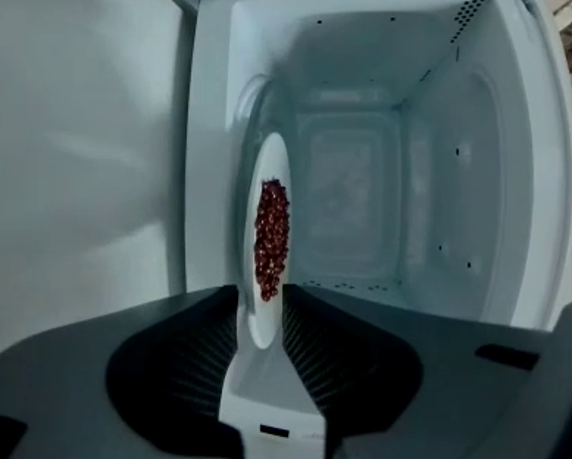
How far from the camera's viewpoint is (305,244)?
392mm

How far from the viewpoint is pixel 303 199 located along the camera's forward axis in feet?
1.244

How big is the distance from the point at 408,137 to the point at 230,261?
31.9 centimetres

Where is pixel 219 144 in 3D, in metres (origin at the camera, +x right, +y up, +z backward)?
(-0.039, 0.049, -0.120)

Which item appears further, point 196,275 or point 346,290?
point 346,290

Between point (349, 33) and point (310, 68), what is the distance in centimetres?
8.1

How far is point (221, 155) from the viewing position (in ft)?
0.397

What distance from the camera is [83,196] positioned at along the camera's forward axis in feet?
0.247

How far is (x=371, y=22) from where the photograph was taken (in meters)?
0.123

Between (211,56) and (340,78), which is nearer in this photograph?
(211,56)

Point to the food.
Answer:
(271, 239)

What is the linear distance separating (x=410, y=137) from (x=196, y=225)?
1.057 ft

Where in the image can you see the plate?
(265,314)

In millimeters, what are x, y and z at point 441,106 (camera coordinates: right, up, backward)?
(178, 126, -198)

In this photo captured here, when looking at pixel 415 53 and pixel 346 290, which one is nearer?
pixel 415 53

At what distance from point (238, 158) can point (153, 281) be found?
95mm

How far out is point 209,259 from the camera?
5.24 inches

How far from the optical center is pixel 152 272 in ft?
0.410

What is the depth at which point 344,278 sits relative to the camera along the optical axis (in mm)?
379
